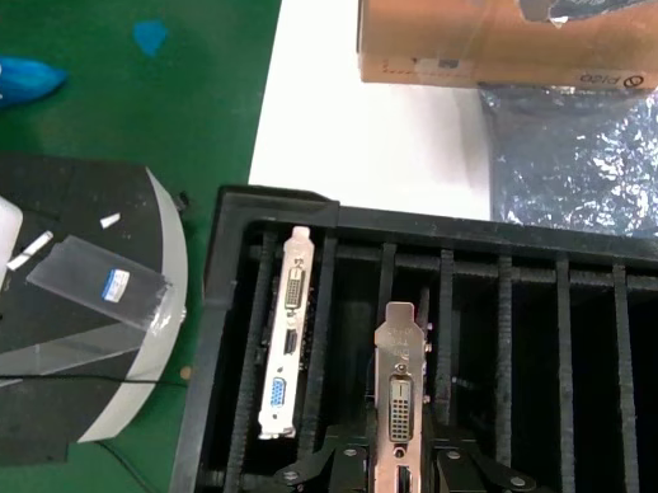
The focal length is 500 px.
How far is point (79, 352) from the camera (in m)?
0.83
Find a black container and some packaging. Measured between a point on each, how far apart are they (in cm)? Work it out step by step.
Black container: pixel (601, 361), depth ≈ 34.0 cm
Packaging: pixel (81, 272), depth ≈ 86.4 cm
Difference in the image plane ≈ 66.4 cm
Depth difference = 86.4 - 34.0 = 52.4 cm
Total distance = √(difference in the image plane² + depth difference²) = √(66.4² + 52.4²) = 84.6 cm
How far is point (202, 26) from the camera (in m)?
1.34
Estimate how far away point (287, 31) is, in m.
0.54
